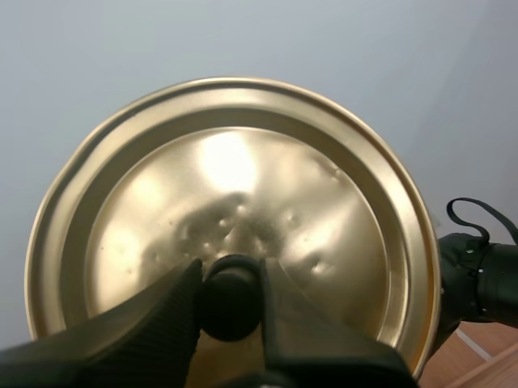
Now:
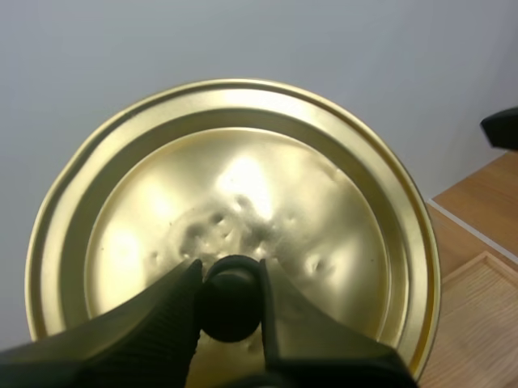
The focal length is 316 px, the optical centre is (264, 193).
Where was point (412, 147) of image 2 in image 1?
[459, 213]
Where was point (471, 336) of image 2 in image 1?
out of view
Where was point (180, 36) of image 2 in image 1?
hidden
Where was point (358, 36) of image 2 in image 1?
[391, 129]
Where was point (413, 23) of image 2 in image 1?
[436, 115]
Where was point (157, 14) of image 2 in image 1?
hidden
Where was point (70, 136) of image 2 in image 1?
hidden
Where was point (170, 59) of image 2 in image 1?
hidden
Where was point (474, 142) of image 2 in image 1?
out of view
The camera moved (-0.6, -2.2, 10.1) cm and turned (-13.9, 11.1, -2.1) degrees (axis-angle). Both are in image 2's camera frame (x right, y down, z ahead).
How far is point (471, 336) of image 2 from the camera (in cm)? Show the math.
Same point in image 1: out of view, so can't triangulate
Depth by eye ≈ 45.6 cm
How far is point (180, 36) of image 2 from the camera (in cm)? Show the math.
Same point in image 1: hidden, so can't triangulate
Depth by eye ≈ 29.1 cm
